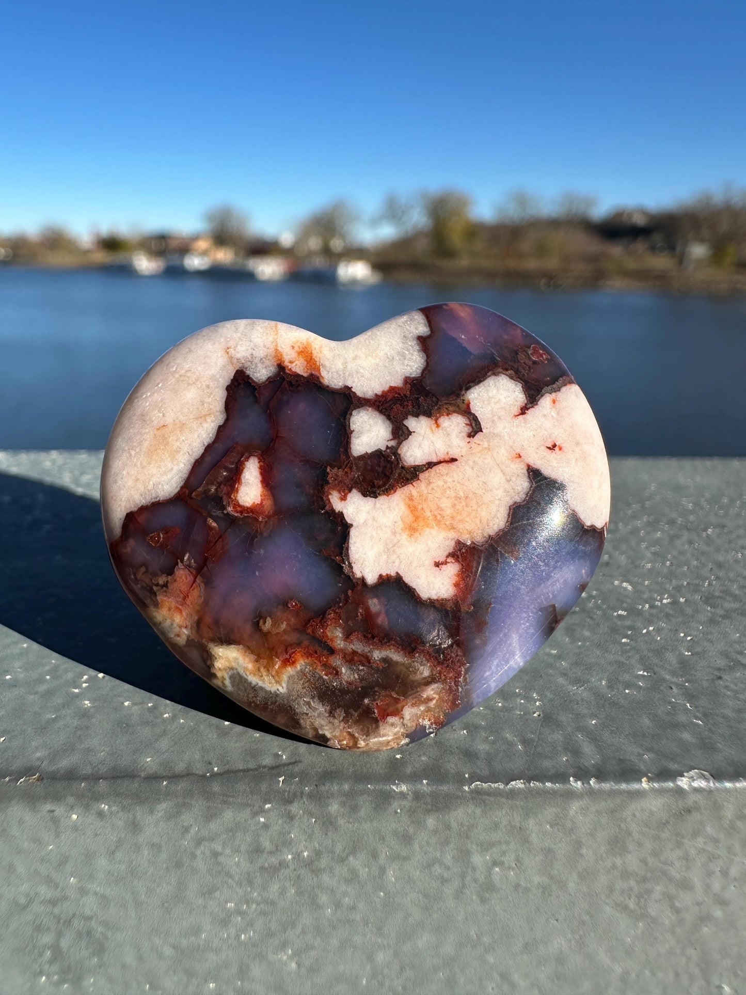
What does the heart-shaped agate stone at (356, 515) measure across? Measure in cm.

I'd estimate 6.4 cm.

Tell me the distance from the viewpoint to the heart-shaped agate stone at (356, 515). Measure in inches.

About 5.0 in from the camera.

